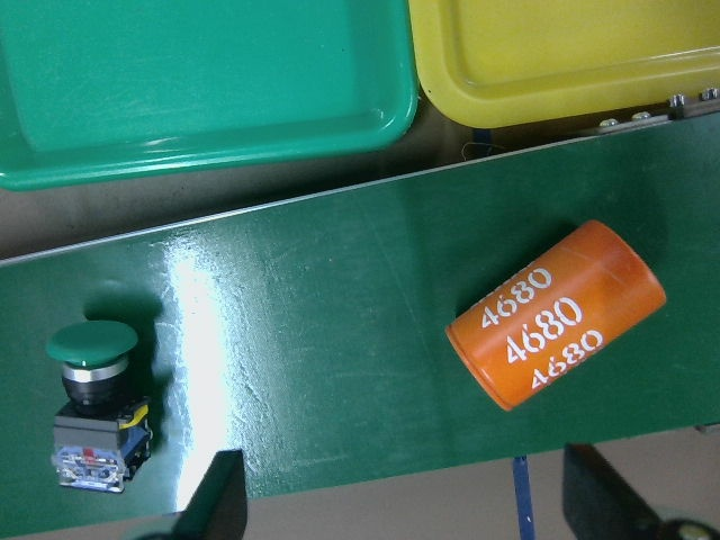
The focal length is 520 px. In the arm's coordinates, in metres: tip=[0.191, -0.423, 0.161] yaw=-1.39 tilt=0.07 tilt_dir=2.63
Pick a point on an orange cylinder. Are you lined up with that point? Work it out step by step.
Orange cylinder: at (588, 289)
Where the gripper would land: (395, 355)
Gap right in the image ≈ 0.077 m
Gap up in the image ≈ 0.039 m
Image right, in the arm's axes = (cos(yaw), sin(yaw)) = (cos(-1.39), sin(-1.39)) = (0.180, -0.984)
Image up, in the arm's axes = (-sin(yaw), cos(yaw)) = (0.984, 0.180)
Move = gap right × image right + gap up × image up = 0.077 × (0.180, -0.984) + 0.039 × (0.984, 0.180) = (0.052, -0.069) m
Target = tip + move = (0.191, -0.423) + (0.052, -0.069) = (0.243, -0.492) m
Distance to move = √(0.052² + (-0.069)²) = 0.086 m
Lined up (within 0.02 m)? 0.086 ≥ 0.02, so no
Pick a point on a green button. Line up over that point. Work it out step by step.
Green button: at (91, 343)
Where the gripper would land: (395, 355)
Gap right in the image ≈ -0.140 m
Gap up in the image ≈ 0.013 m
Image right, in the arm's axes = (cos(yaw), sin(yaw)) = (cos(-1.39), sin(-1.39)) = (0.180, -0.984)
Image up, in the arm's axes = (-sin(yaw), cos(yaw)) = (0.984, 0.180)
Move = gap right × image right + gap up × image up = -0.140 × (0.180, -0.984) + 0.013 × (0.984, 0.180) = (-0.012, 0.140) m
Target = tip + move = (0.191, -0.423) + (-0.012, 0.140) = (0.179, -0.283) m
Distance to move = √((-0.012)² + 0.140²) = 0.141 m
Already lined up (within 0.02 m)? 0.141 ≥ 0.02, so no
